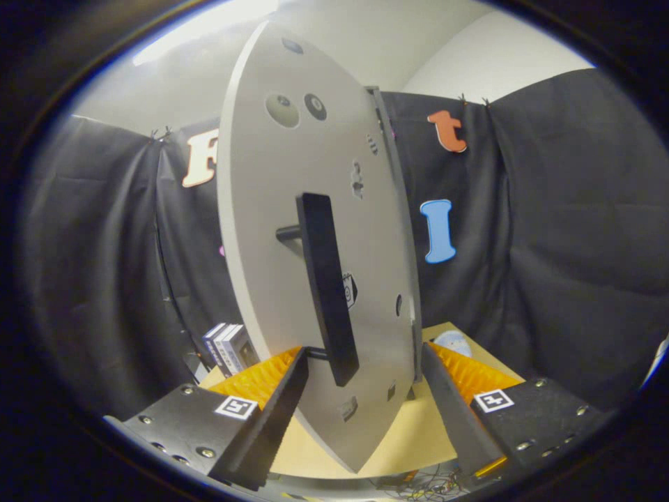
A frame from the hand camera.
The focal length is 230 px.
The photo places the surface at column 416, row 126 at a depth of 34.6 inches.
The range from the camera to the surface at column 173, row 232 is 34.9 inches.
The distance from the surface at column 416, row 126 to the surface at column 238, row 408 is 46.4 inches.
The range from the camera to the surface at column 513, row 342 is 36.9 inches.
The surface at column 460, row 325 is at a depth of 39.7 inches.
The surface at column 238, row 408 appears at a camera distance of 2.6 inches.
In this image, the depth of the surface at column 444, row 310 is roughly 39.3 inches.
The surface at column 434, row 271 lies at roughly 38.1 inches from the camera.
